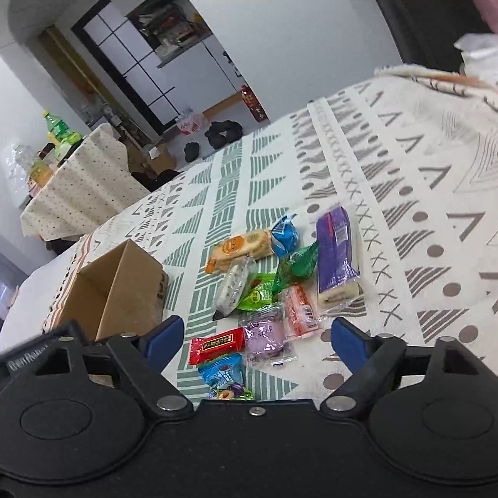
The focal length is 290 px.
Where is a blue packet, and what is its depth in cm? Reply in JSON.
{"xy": [284, 234], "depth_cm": 33.6}
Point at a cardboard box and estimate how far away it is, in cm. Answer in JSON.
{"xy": [117, 293], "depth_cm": 32.7}
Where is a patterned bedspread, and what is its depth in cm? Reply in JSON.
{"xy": [449, 189], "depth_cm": 26.4}
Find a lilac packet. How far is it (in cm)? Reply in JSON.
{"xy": [337, 276], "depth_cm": 25.8}
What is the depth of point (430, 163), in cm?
30.1
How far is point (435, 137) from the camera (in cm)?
31.4
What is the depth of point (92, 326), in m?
0.42
